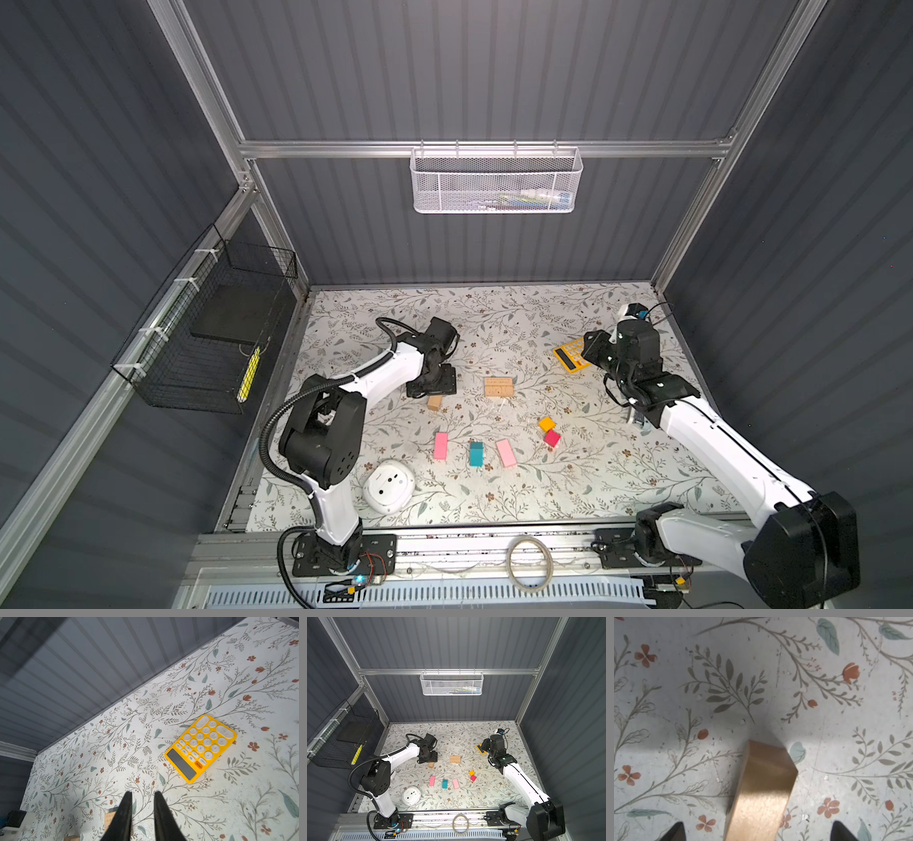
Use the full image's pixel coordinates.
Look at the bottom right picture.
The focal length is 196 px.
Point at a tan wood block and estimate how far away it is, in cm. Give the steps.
Position in the image: (760, 800)
Edges: (735, 795), (785, 809)
Size in pixels = √((785 - 735)² + (809 - 795)²) = 52 px
Actual size ≈ 3.0 cm
Distance from the camera = focal length · actual size / size in pixels = 196 · 3.0 / 52 = 11.3 cm
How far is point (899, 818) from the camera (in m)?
0.156
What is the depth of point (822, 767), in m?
0.142
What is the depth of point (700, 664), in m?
0.121
